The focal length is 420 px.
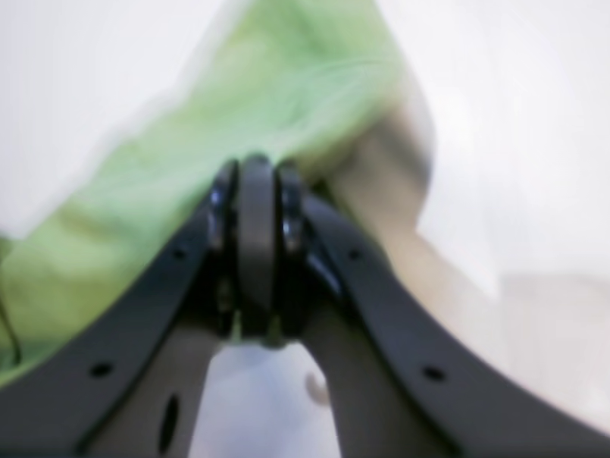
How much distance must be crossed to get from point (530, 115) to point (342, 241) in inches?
5.41

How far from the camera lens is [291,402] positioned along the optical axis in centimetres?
24.7

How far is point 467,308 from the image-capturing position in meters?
0.203

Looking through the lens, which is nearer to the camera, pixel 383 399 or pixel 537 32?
pixel 383 399

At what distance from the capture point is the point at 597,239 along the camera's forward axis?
18.0 cm

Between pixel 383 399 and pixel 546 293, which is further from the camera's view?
pixel 546 293

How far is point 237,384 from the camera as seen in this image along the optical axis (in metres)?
0.263

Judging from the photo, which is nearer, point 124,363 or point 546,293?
point 124,363

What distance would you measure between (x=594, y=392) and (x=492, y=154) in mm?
108

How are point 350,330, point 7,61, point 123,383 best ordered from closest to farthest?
point 123,383 → point 350,330 → point 7,61

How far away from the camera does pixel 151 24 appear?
281mm

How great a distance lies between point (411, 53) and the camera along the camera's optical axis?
0.648ft

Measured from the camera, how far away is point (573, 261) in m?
0.184

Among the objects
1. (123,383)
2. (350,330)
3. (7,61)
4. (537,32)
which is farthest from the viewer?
(7,61)

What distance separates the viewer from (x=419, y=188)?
0.679 feet

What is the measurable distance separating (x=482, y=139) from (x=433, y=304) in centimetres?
8.0

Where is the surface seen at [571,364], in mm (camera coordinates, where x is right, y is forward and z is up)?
(112, 187, -57)

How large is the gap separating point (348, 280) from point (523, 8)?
166 millimetres

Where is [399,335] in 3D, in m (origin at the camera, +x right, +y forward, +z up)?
(0.015, 0.068, -0.017)

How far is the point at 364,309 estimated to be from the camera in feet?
0.237

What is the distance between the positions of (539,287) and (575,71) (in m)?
0.090

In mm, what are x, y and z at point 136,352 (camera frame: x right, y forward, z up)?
(-25, 60, -18)
